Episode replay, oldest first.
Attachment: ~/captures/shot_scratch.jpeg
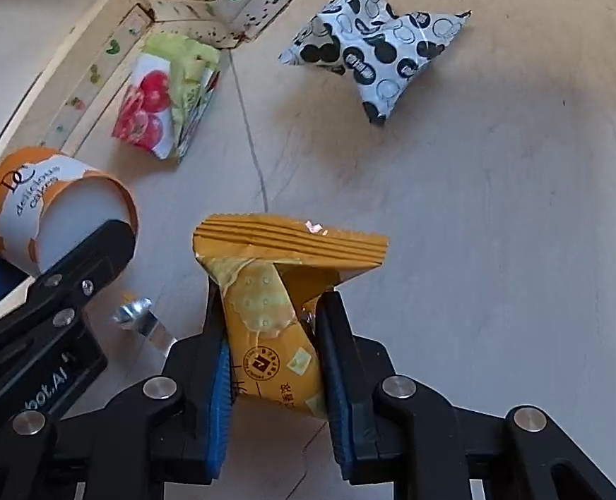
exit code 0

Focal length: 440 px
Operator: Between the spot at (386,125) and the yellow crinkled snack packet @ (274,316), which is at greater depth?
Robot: spot at (386,125)
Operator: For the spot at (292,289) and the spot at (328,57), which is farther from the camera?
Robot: spot at (328,57)
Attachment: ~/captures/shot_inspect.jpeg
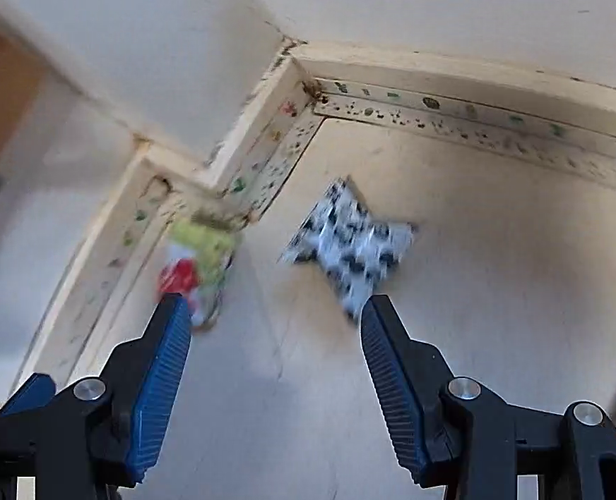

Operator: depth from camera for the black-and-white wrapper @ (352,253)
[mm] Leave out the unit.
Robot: 243
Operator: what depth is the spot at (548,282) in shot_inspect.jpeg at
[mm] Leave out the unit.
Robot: 208
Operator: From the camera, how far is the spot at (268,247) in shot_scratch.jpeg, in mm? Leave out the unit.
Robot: 107
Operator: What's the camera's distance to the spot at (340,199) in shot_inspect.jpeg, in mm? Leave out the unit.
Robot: 258
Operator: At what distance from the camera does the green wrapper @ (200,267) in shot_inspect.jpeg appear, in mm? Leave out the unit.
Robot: 284
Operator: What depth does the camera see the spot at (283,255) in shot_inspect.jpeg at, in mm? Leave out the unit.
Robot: 288
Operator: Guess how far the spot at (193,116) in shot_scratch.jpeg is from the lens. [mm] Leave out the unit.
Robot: 206
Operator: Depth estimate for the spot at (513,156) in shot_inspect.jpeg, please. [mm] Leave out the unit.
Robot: 234
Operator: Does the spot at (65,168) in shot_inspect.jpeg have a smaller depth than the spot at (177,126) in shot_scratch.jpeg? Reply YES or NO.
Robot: NO.
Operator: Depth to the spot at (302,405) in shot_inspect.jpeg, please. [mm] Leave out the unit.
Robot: 253
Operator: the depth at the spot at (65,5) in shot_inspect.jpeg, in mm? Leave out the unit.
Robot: 162
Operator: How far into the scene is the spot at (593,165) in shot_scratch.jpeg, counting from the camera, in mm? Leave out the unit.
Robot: 133
